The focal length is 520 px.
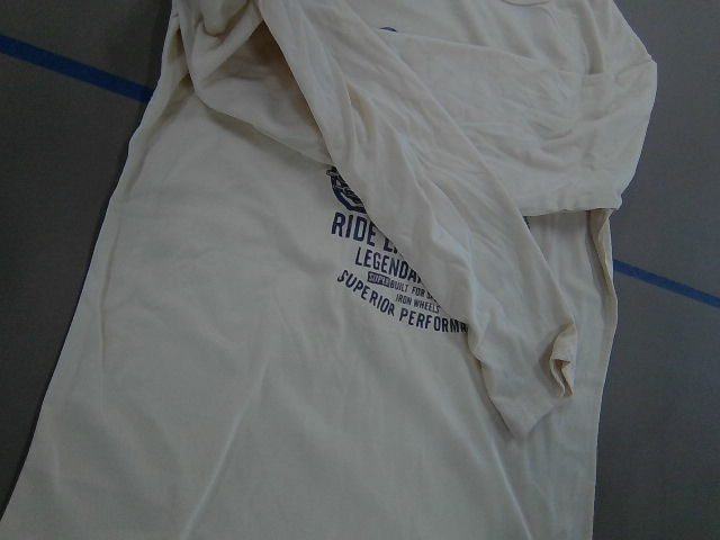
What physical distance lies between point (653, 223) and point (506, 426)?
24.8 centimetres

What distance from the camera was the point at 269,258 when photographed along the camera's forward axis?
33.1cm

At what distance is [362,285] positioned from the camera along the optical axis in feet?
1.17

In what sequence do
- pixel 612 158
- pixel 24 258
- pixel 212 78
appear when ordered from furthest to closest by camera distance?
pixel 612 158 > pixel 212 78 > pixel 24 258

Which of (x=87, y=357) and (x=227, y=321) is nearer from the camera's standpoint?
(x=87, y=357)

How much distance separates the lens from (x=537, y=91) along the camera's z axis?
1.426ft

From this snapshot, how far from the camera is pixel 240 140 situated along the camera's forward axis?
1.082 feet

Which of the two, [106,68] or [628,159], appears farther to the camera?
[628,159]

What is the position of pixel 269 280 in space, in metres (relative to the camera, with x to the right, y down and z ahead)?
(-0.057, 0.005, 0.330)

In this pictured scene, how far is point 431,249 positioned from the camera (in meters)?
0.36

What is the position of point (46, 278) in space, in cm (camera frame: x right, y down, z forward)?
(-16.9, 0.3, 28.1)

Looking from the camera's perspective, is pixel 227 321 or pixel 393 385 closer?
pixel 227 321

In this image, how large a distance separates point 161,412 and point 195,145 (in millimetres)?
158

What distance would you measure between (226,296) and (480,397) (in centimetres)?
20.1

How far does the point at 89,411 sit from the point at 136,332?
4.8 cm

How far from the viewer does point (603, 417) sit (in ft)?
1.46

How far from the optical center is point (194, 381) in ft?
1.00

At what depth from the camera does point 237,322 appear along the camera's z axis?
0.32 m

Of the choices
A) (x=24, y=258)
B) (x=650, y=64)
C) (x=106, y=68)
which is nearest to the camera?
(x=24, y=258)

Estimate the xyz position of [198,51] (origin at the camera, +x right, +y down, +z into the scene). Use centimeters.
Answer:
(-9.9, -13.6, 31.9)

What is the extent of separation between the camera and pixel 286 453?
32.4 cm

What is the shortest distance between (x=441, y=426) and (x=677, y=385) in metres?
0.26

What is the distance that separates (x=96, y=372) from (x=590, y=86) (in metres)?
0.45
